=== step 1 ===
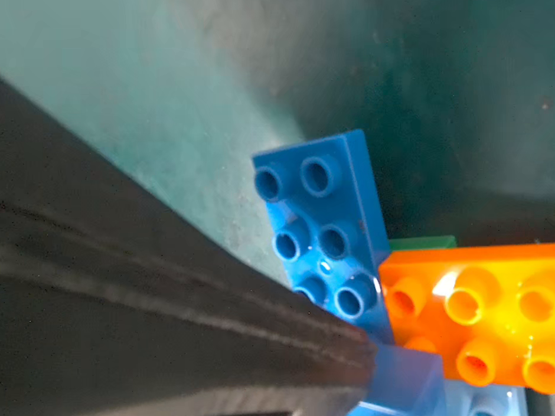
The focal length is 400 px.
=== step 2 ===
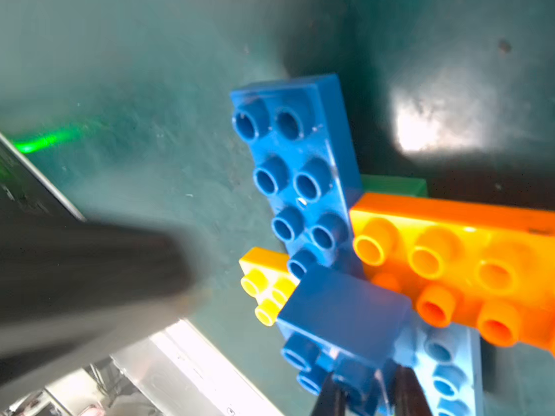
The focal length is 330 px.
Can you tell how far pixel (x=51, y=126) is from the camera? 0.269m
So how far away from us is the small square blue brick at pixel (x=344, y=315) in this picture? 0.085m
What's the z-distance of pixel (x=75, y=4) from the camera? 0.170m
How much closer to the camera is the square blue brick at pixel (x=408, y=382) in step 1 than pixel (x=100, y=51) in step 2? 0.091m
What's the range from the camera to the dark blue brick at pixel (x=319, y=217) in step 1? 0.107m
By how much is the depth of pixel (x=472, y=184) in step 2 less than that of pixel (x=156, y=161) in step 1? 0.103m
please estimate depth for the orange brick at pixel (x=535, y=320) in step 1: 0.074m
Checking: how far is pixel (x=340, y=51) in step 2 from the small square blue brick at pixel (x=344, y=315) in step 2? 0.068m
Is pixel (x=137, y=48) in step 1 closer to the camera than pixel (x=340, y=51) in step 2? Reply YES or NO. NO
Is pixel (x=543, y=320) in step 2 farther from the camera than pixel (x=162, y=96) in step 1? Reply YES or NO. NO
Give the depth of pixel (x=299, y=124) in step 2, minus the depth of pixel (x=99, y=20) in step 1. -0.102m
